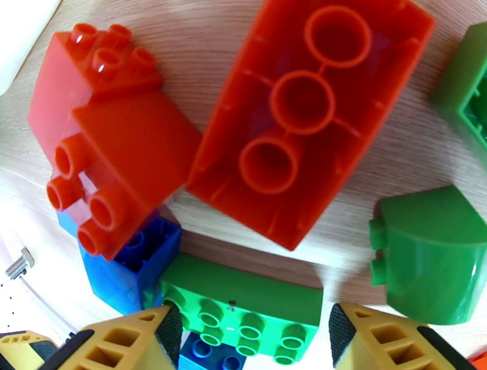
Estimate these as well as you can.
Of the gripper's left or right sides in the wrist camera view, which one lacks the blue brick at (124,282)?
right
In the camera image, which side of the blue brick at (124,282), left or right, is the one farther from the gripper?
left
